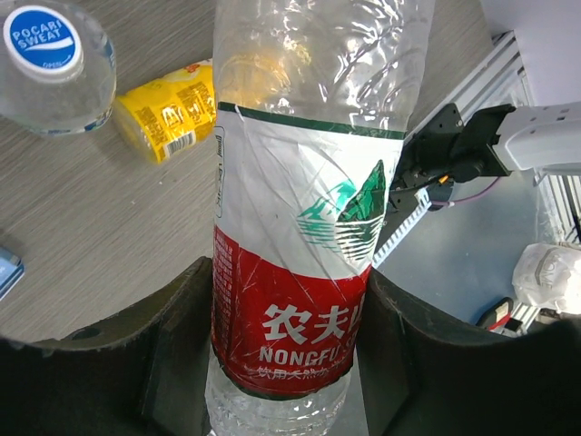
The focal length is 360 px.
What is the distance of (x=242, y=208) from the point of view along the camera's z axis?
0.096 metres

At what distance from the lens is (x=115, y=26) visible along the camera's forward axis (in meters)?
0.340

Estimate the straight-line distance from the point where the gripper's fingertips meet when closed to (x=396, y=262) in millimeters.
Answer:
462

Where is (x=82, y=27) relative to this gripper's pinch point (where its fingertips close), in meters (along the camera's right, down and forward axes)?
(-0.112, -0.124, 0.045)

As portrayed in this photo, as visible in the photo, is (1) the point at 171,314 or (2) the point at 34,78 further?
(2) the point at 34,78

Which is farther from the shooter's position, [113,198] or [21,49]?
[113,198]

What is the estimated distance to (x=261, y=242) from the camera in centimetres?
9.6

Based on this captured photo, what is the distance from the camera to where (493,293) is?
28.66 inches

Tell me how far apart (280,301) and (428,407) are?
0.046 metres

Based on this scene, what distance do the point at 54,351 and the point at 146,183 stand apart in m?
0.355

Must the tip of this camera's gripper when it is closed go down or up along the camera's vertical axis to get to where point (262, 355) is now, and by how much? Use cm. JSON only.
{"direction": "down", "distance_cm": 2.2}

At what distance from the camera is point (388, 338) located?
0.283 feet

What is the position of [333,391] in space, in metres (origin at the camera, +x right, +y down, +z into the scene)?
(0.014, 0.056, 0.117)

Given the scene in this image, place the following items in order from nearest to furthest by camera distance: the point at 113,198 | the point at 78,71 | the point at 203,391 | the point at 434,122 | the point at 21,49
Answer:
the point at 203,391
the point at 21,49
the point at 78,71
the point at 113,198
the point at 434,122

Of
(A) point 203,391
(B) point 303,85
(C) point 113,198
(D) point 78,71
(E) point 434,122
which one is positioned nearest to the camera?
(B) point 303,85

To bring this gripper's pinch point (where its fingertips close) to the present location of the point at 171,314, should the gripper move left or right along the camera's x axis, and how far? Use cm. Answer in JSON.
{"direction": "left", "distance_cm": 2.6}

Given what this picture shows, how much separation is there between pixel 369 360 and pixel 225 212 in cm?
6.1

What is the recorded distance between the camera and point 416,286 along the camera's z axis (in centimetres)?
60.5

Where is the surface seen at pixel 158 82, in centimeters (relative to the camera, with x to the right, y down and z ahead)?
(-12.0, -12.4, 31.9)

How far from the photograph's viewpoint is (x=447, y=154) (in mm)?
499

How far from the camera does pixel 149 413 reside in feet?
0.241

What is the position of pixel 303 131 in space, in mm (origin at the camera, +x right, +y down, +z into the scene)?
(3, -21, 86)

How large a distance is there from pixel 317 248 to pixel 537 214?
0.865 metres

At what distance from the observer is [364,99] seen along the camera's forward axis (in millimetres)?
86

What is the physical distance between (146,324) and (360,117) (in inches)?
2.69

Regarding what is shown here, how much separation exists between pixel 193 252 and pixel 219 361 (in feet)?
1.005

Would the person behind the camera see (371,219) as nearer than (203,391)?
Yes
